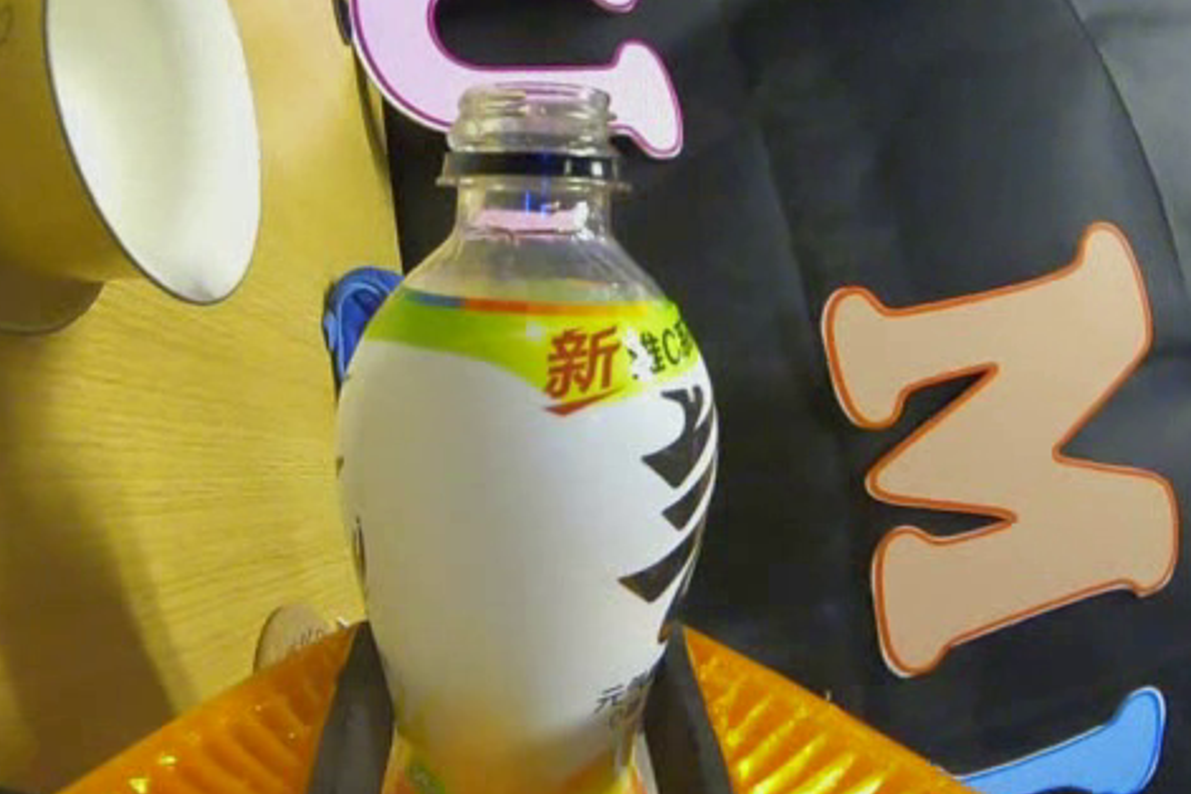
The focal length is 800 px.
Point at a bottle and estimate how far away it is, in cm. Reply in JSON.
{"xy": [532, 403], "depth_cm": 11.1}
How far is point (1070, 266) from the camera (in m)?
0.622
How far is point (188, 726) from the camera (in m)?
0.103
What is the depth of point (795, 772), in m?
0.098
